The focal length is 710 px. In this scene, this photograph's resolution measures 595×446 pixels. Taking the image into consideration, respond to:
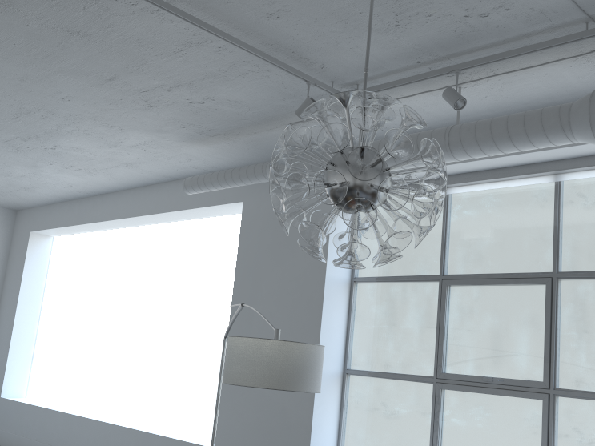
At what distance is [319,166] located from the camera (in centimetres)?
218

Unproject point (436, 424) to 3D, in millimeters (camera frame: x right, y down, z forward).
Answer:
(1021, 1478, 5207)

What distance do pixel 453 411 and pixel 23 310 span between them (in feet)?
33.4

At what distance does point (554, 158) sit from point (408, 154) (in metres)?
3.22

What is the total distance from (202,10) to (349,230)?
2.14m

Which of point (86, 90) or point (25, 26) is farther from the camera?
point (86, 90)

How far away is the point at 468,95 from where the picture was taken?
184 inches

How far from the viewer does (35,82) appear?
206 inches

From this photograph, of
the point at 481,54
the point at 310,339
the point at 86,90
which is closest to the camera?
the point at 481,54

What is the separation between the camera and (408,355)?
16.2 metres

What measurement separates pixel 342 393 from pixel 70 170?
13.0 ft

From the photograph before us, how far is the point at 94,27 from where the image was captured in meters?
4.24

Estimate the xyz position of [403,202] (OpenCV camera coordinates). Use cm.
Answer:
(30, -6, 199)

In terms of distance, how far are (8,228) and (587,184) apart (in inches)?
600

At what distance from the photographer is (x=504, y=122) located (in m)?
4.15

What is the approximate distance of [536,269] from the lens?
18611 millimetres

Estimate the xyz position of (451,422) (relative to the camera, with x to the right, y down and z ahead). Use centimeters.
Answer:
(345, 447, 1595)

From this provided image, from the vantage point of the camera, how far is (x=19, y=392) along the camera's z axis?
9.77 m

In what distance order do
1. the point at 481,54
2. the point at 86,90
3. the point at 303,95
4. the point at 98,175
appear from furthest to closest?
1. the point at 98,175
2. the point at 86,90
3. the point at 303,95
4. the point at 481,54

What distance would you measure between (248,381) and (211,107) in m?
2.93

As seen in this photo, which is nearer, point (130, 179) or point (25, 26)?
point (25, 26)

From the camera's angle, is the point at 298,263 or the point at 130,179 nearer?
the point at 298,263

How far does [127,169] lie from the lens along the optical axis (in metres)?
7.46
